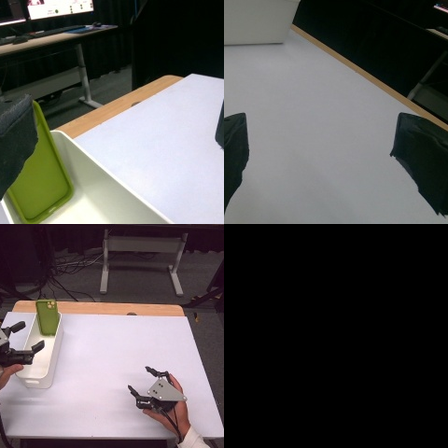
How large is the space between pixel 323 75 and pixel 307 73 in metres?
0.03

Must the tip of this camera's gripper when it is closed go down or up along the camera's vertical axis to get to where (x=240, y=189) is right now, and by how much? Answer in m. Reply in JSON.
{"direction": "down", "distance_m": 0.059}

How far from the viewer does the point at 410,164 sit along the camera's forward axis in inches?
3.65

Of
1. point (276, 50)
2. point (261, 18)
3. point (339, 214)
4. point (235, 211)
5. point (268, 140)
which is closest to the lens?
point (235, 211)

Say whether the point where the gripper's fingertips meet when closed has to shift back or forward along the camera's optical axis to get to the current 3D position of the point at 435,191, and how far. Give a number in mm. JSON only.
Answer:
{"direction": "back", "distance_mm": 32}

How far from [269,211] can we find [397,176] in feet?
0.53

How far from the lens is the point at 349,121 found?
0.31 m

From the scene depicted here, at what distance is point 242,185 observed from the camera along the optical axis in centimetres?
16.2

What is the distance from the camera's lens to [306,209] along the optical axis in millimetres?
173

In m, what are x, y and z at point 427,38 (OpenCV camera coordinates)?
(0.439, -0.360, 1.076)

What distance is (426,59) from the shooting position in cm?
178.6

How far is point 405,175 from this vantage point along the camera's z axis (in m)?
0.26

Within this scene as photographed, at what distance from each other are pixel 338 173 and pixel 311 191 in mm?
42

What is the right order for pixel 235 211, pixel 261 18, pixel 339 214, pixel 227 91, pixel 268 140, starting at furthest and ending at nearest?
1. pixel 261 18
2. pixel 227 91
3. pixel 268 140
4. pixel 339 214
5. pixel 235 211

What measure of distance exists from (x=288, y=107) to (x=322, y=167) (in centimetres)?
9.8

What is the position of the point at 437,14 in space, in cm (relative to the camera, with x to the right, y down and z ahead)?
(68.6, -67.3, 151.9)

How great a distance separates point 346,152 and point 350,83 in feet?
0.63

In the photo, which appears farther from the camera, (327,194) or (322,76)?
(322,76)

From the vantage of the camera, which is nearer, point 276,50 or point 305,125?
point 305,125

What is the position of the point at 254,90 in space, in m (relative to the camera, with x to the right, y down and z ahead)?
(-0.113, -0.031, 0.268)

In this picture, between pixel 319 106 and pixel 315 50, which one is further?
pixel 315 50

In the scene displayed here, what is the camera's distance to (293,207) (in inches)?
6.63

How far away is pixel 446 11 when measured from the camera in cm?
149.1

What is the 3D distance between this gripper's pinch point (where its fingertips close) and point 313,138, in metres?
0.14

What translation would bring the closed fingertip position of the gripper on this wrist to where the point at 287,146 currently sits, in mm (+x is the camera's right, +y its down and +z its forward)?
(-43, 31, 105)

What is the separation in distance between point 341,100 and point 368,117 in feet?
0.17

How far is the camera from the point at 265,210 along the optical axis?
156 millimetres
